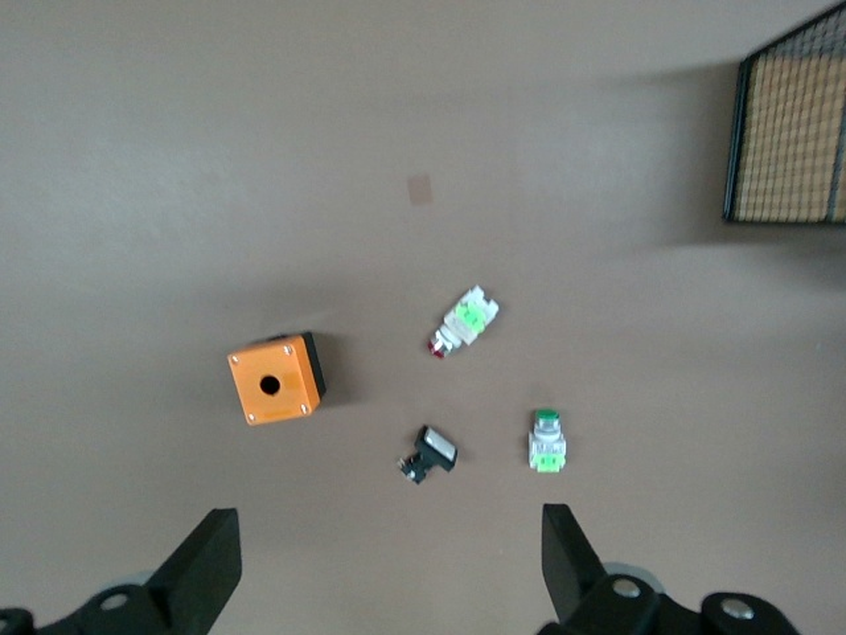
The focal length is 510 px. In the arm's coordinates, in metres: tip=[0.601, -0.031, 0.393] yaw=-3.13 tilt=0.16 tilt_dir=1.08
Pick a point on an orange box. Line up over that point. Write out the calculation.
Orange box: at (278, 373)
Where the gripper would land: (445, 297)
Error right in the image: about -0.169 m
Error up in the image: about -0.066 m
Image right, in the arm's axes = (cos(yaw), sin(yaw)) = (cos(-3.13), sin(-3.13)) = (-1.000, -0.012)
Image up, in the arm's axes = (-sin(yaw), cos(yaw)) = (0.012, -1.000)
Move = error right * image right + error up * image up = -0.169 * (-1.000, -0.012) + (-0.066) * (0.012, -1.000) = (0.168, 0.068) m
Goal = tip + move = (0.601, -0.031) + (0.168, 0.068) = (0.769, 0.037) m
Length of the move = sqrt(0.168^2 + 0.068^2) = 0.181 m
Already lined up (within 0.02 m)? 0.181 >= 0.02, so no
